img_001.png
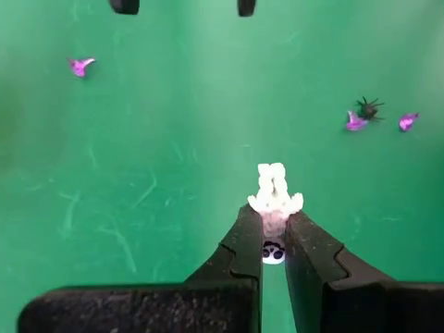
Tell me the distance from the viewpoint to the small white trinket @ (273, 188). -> 10.0cm
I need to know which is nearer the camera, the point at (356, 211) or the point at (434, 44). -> the point at (356, 211)
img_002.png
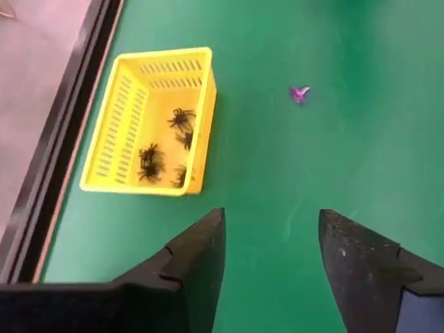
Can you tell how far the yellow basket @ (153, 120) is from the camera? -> 36.1cm
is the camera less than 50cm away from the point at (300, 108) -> yes
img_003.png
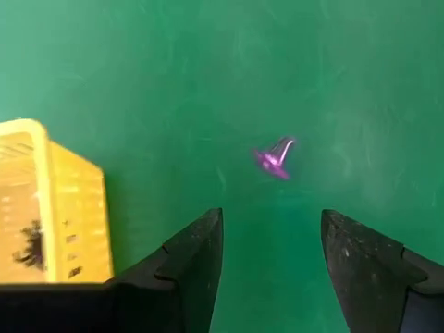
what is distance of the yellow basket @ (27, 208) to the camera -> 17.9cm
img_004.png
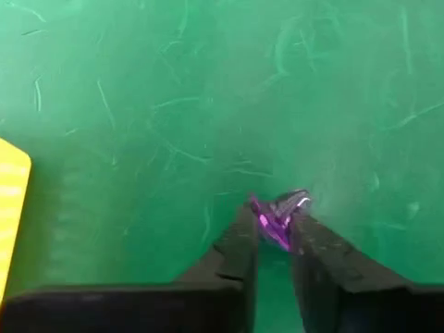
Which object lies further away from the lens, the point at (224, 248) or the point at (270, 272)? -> the point at (270, 272)
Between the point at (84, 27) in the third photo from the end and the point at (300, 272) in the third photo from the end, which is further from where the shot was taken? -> the point at (84, 27) in the third photo from the end
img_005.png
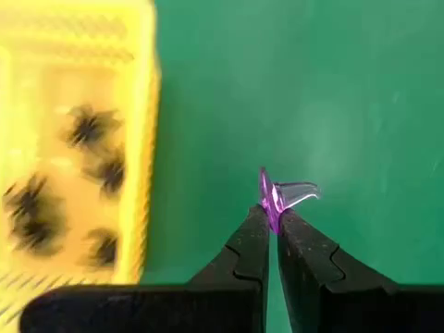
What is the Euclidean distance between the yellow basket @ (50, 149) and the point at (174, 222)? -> 8.5cm
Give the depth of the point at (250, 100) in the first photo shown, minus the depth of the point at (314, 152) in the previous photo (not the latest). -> 19.7cm
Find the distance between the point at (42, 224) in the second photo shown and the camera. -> 36.0cm
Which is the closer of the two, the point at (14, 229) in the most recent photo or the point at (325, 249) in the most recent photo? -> the point at (325, 249) in the most recent photo
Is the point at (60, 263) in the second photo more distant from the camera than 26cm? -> yes
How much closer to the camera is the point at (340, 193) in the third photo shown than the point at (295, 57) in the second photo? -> 18.5cm
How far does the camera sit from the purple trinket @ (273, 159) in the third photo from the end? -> 15.6cm
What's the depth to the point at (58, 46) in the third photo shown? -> 18.7cm
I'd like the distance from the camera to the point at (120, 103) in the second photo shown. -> 33.9cm
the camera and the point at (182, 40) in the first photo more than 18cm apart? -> yes
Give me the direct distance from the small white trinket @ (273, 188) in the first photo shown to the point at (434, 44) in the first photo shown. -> 38.2cm
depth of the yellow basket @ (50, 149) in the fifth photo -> 18.5cm
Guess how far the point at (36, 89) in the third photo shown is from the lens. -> 18.8cm
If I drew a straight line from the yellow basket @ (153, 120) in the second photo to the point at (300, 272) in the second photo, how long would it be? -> 23.4cm
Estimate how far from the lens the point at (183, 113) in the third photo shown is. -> 16.8cm
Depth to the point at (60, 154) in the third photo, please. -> 13.2cm
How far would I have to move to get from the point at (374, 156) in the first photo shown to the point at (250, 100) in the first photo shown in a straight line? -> 14.1cm
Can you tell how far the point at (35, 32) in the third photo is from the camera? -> 19.1cm
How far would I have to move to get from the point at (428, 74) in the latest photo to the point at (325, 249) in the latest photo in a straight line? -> 16.0cm
